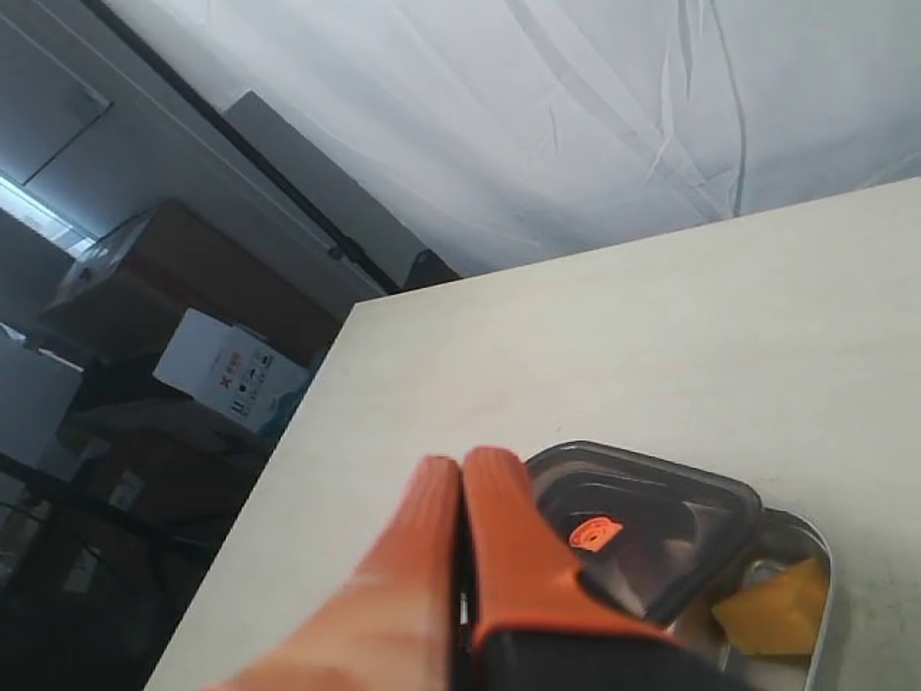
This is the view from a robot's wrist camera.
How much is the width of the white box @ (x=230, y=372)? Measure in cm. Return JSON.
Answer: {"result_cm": 20.6}
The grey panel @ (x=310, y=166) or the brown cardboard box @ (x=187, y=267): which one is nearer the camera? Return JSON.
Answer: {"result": "grey panel"}
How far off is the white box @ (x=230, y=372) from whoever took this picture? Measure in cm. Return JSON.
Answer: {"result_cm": 171.0}
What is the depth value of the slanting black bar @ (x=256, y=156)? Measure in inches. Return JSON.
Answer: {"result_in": 41.1}
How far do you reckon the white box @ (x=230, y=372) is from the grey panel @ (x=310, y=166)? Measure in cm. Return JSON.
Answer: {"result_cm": 81.6}
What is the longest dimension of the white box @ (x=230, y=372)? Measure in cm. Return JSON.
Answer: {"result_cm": 31.0}
